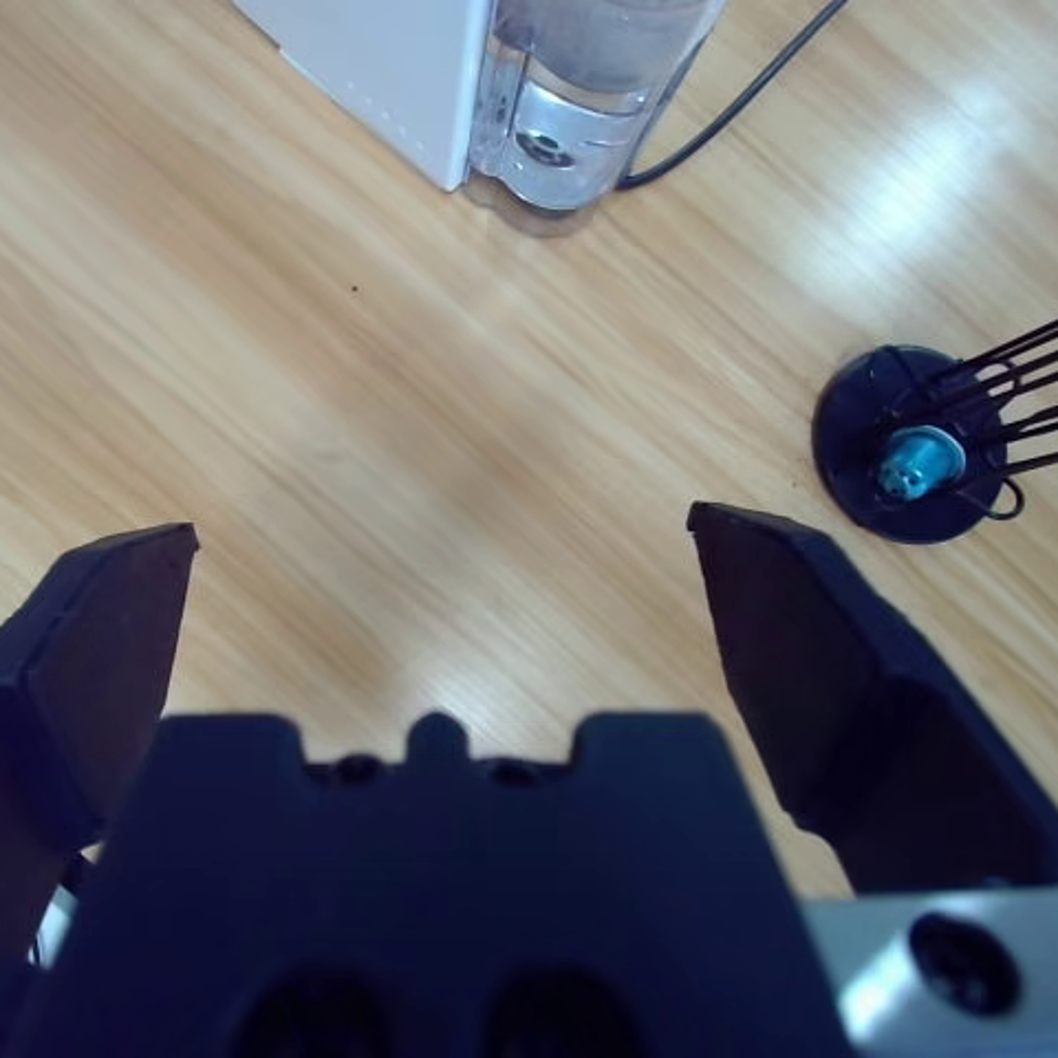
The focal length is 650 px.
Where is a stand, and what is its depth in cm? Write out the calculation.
Location: (851, 428)
Edges: (963, 359), (1000, 518)
Apparent span = √((1000 - 963)² + (518 - 359)²) = 163 px
Actual span ≈ 9.2 cm
Depth = focal length × actual span / apparent span = 650 × 9.2 / 163 = 36.7 cm
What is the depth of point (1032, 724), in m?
0.355
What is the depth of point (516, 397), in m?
0.353
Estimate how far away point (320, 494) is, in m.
0.341
